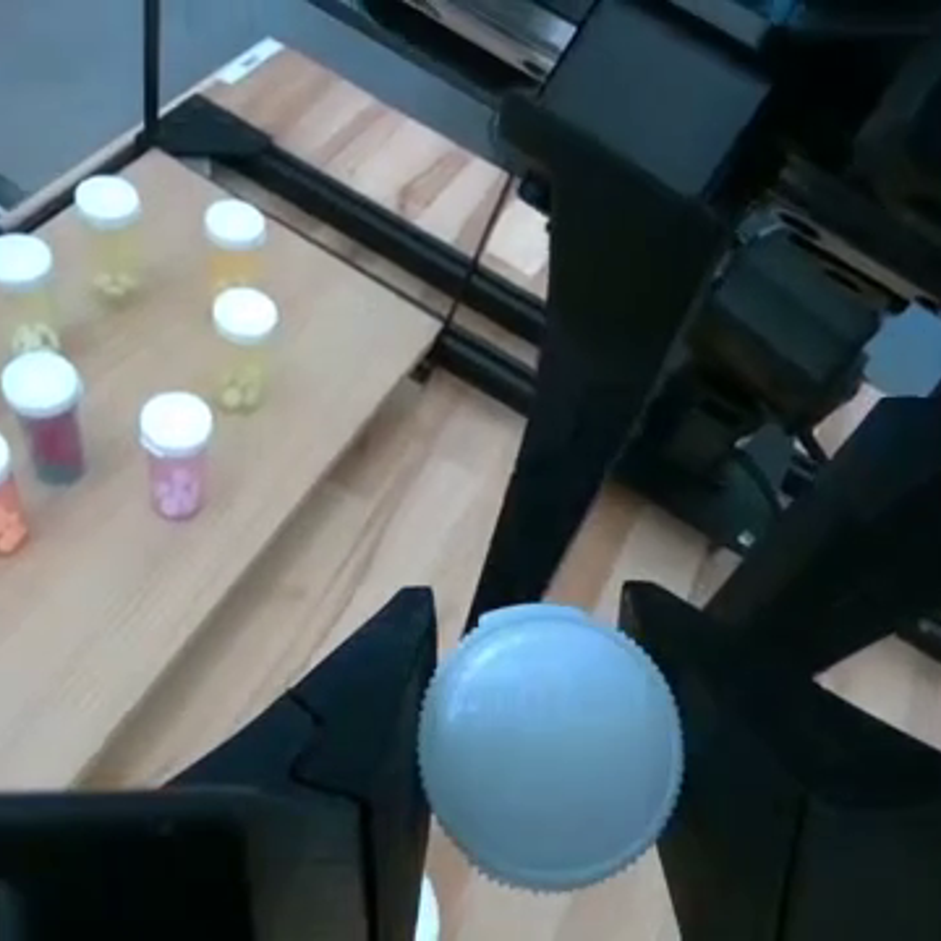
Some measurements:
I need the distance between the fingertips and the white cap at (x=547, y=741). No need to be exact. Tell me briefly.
My estimate: 3 centimetres.
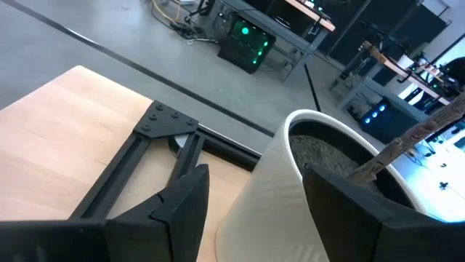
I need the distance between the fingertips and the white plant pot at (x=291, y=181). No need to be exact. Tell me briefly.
My estimate: 4 centimetres.
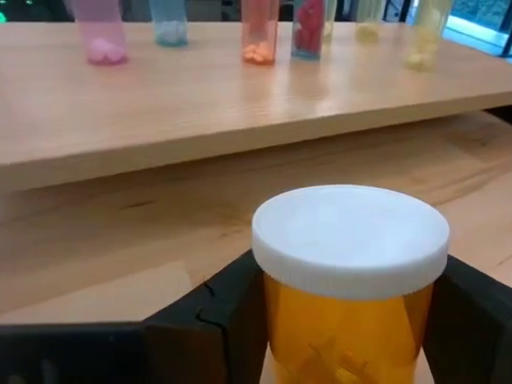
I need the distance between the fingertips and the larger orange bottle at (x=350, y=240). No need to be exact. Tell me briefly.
My estimate: 4 centimetres.
